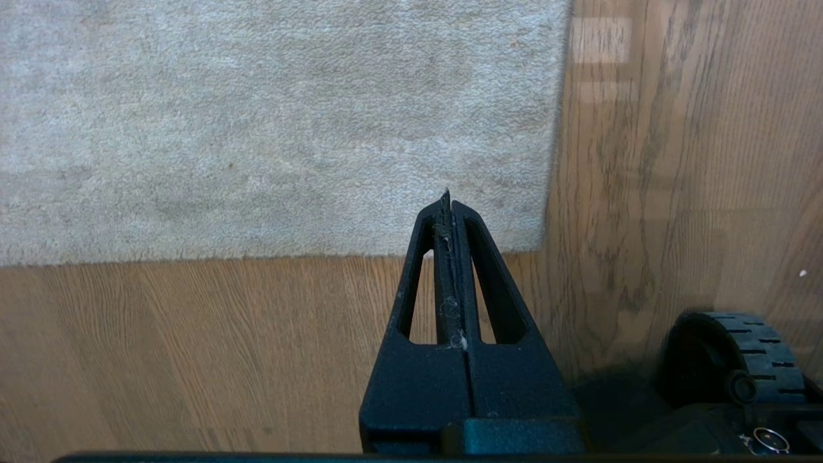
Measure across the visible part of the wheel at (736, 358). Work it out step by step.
Actual size ≈ 14.8 cm
Edge pixels: (660, 360), (794, 357)
Size in pixels = √((794 - 660)² + (360 - 357)²) = 134 px
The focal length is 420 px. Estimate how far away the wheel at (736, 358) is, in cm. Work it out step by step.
Depth = focal length · actual size / size in pixels = 420 · 14.8 / 134 = 46.4 cm
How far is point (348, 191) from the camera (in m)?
0.45
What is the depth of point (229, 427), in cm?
62.2
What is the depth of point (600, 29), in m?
0.39
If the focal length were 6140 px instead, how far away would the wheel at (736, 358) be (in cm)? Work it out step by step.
Depth = focal length · actual size / size in pixels = 6140 · 14.8 / 134 = 678.1 cm
